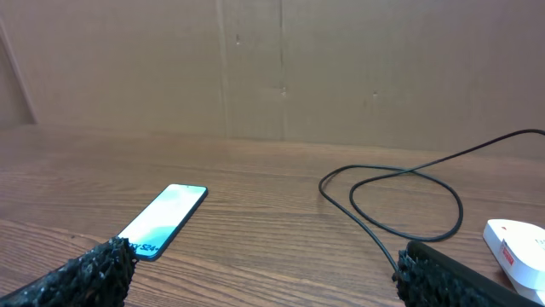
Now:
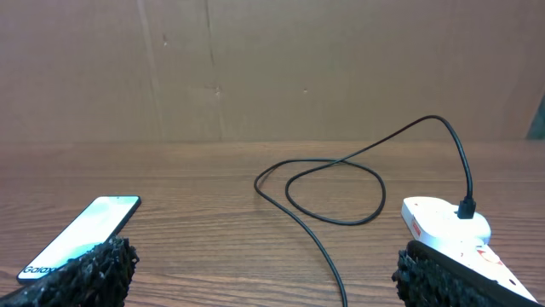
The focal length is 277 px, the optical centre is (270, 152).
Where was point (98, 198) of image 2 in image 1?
[170, 185]
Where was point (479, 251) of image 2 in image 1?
out of view
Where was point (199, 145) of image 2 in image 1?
[261, 143]
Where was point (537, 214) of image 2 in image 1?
out of view
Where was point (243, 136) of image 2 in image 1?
[305, 137]
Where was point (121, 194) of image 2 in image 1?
[190, 183]
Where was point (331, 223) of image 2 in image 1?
[400, 237]
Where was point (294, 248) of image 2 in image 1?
[359, 257]
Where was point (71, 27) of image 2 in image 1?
[157, 27]
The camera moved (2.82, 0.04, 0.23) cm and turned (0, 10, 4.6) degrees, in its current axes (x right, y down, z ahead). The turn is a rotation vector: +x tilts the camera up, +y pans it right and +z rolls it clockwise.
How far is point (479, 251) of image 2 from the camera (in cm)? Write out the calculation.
Match in image 1: out of view, so can't triangulate
Depth ≈ 27.3 cm
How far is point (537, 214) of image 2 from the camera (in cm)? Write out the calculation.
Match in image 1: out of view, so can't triangulate
Depth ≈ 36.6 cm
